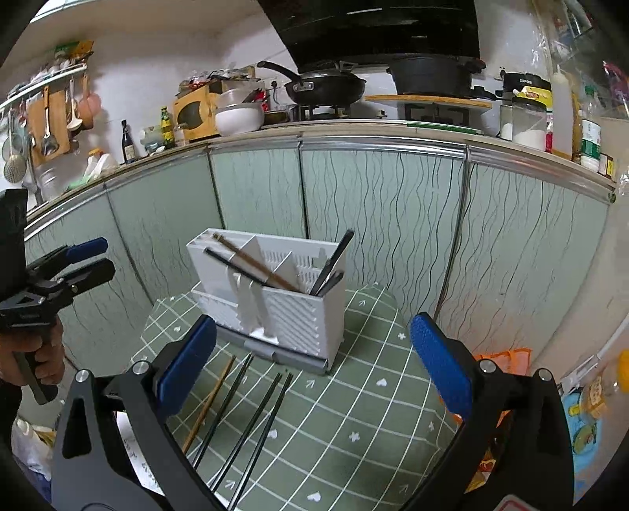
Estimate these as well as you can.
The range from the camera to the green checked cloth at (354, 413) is 27.9 centimetres.
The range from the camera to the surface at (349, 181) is 62.3 centimetres.
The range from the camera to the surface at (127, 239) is 66.2 centimetres.
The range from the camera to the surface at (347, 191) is 64.1 centimetres.
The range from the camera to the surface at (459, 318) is 59.7 centimetres.
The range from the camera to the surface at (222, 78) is 88.6 centimetres.
